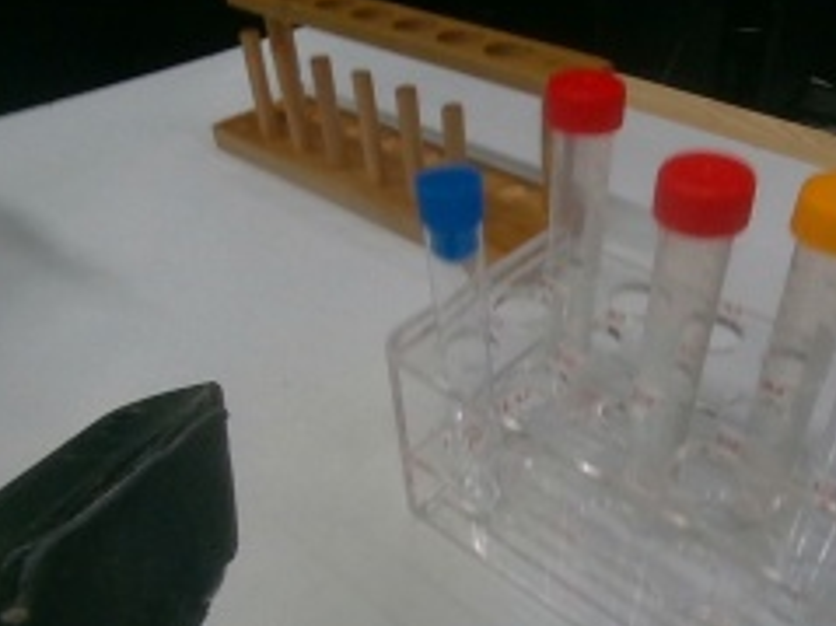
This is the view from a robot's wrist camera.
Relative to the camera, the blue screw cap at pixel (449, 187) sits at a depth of 17 cm.
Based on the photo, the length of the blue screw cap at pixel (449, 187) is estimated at 2 cm.
